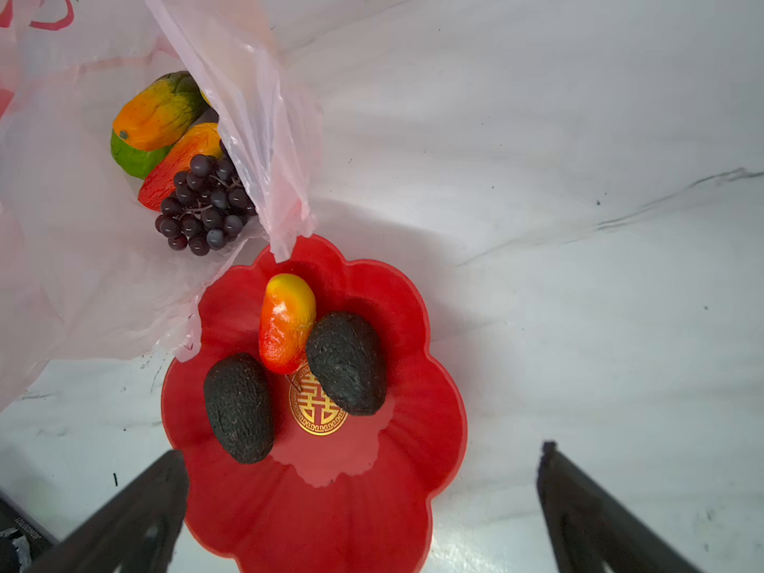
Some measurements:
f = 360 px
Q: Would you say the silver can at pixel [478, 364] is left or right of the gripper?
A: not in view
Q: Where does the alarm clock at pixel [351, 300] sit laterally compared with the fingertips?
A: not in frame
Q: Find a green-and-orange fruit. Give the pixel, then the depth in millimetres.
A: [154, 123], 320 mm
